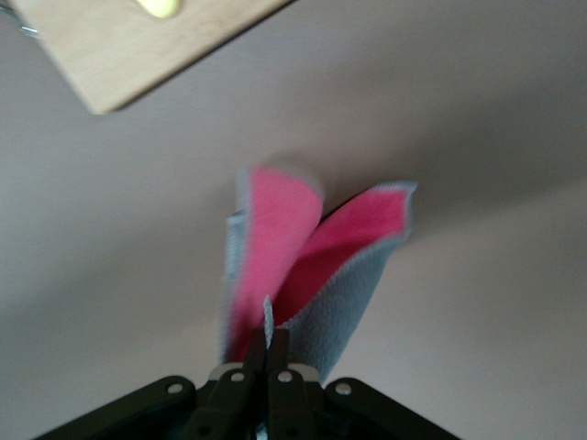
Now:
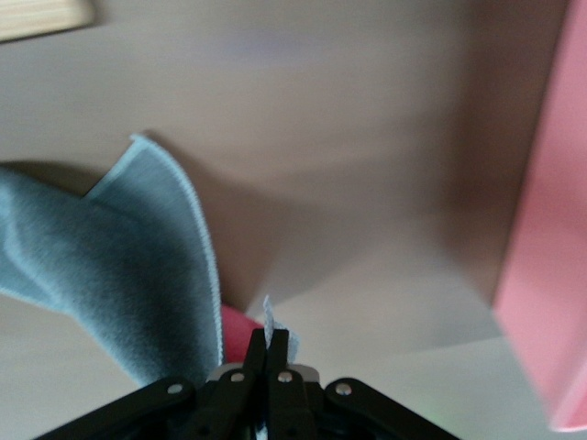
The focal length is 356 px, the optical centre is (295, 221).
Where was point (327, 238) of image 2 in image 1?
out of view
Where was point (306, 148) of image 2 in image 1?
out of view
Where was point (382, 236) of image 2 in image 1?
out of view
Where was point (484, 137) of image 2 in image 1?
out of view
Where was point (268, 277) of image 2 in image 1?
out of view
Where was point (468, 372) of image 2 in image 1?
out of view
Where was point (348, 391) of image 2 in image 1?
on the gripper
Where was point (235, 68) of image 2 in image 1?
out of view
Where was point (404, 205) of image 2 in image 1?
out of view
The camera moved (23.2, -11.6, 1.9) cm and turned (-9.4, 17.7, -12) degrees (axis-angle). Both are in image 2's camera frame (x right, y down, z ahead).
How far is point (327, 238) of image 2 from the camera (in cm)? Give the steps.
Match in image 1: out of view, so can't triangulate
Estimated depth ≈ 26.4 cm
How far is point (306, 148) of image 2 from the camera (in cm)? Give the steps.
Match in image 1: out of view, so can't triangulate
Estimated depth ≈ 22.1 cm
